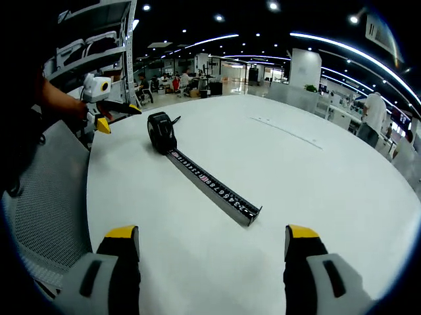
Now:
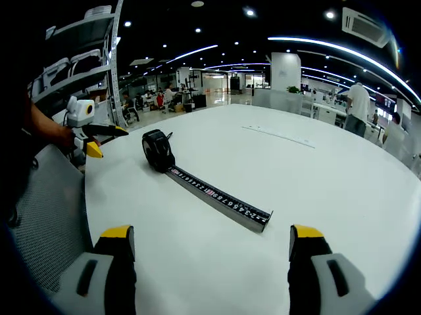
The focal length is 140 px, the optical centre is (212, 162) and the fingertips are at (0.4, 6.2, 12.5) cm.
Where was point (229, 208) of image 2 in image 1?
[219, 197]
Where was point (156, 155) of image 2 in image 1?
[159, 137]
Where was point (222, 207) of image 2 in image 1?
[213, 194]
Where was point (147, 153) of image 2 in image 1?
[150, 134]
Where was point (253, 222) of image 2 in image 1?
[240, 214]
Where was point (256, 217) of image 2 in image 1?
[244, 210]
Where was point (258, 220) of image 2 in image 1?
[246, 213]
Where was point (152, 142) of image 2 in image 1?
[156, 124]
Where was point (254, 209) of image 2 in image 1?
[244, 202]
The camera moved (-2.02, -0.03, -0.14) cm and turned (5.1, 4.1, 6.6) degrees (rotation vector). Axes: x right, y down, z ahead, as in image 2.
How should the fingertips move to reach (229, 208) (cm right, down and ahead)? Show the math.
Match in image 1: (219, 197)
Lens distortion: small
Corrected for the turn = (219, 197) rotated by (-5.1, -4.1, -6.6) degrees = (214, 210)
Parallax in x = 214 − 229 = -15 px
Pixels from centre = 214 − 212 = 2 px
Depth = (focal length × move right − pixels from centre × move ahead) / parallax = (140 × (-2.02) − 2 × (-0.14)) / (-15) = (-282.8 − (-0.28)) / (-15) = -282.52 / (-15) = 18.8 cm
Right of the camera ≈ 2.4 cm
Down from the camera ≈ 6.5 cm
Offset = (right, down, depth) − fingertips = (2.4, 6.5, 18.8) − (0.4, 6.2, 12.5) = (2.0, 0.3, 6.3) cm
Is that point where the fingertips would close? no
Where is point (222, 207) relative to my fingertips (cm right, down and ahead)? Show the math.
Match in image 1: (213, 194)
Lens distortion: small
Corrected for the turn = (213, 194) rotated by (-5.1, -4.1, -6.6) degrees = (207, 208)
Parallax in x = 207 − 222 = -15 px
Pixels from centre = 207 − 212 = -5 px
Depth = (focal length × move right − pixels from centre × move ahead) / parallax = (140 × (-2.02) − (-5) × (-0.14)) / (-15) = (-282.8 − 0.7) / (-15) = -283.5 / (-15) = 18.9 cm
Right of the camera ≈ 1.4 cm
Down from the camera ≈ 6.3 cm
Offset = (right, down, depth) − fingertips = (1.4, 6.3, 18.9) − (0.4, 6.2, 12.5) = (1.0, 0.1, 6.4) cm
Is that point where the fingertips would close? no
